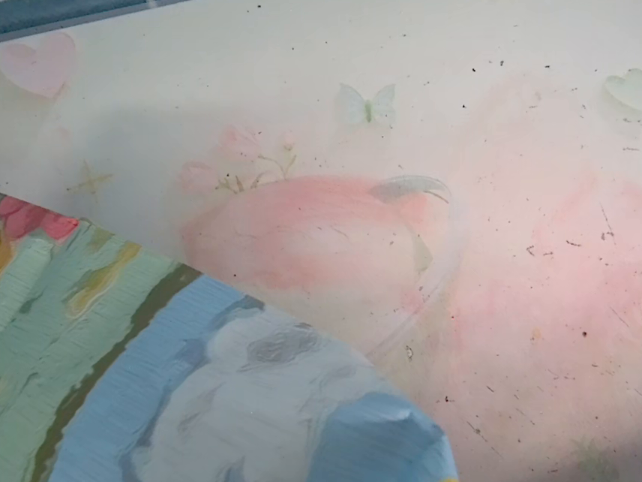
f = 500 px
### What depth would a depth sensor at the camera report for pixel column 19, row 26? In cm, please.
43.3

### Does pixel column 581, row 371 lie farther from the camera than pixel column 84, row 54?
no

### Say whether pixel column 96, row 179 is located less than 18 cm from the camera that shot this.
no

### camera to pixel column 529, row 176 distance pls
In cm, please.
36.3

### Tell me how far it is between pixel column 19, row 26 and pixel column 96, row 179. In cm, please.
14.7

